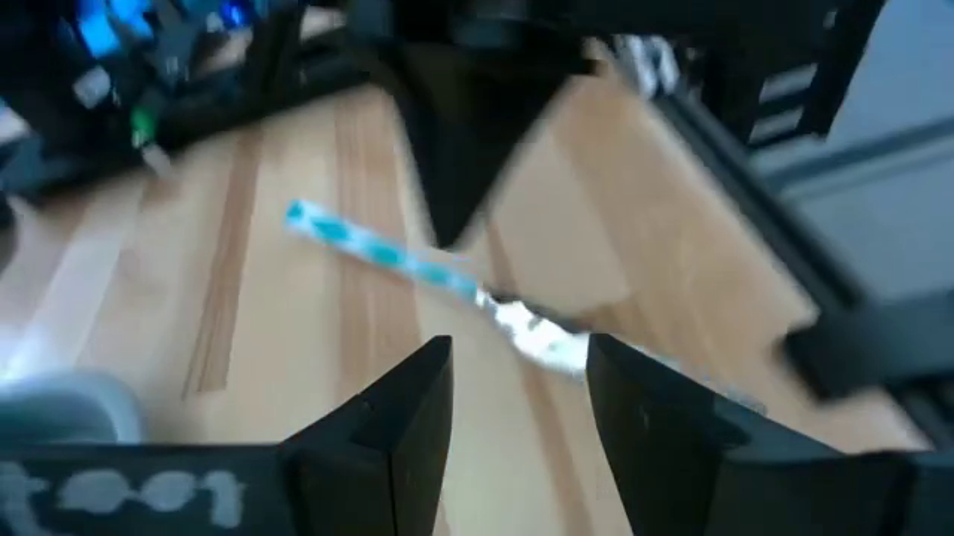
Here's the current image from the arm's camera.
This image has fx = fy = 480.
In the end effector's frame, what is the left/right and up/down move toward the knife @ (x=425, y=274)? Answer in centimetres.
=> left: 3.7, down: 2.4
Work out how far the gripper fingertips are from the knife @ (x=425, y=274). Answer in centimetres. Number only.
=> 12.8
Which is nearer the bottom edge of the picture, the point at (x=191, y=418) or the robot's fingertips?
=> the point at (x=191, y=418)
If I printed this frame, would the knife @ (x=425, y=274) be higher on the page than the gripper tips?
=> yes
